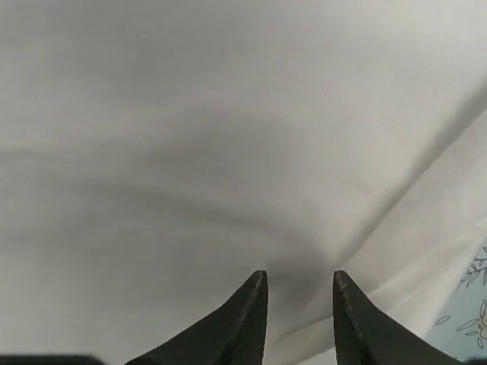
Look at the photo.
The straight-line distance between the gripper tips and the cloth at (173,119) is 6 centimetres.
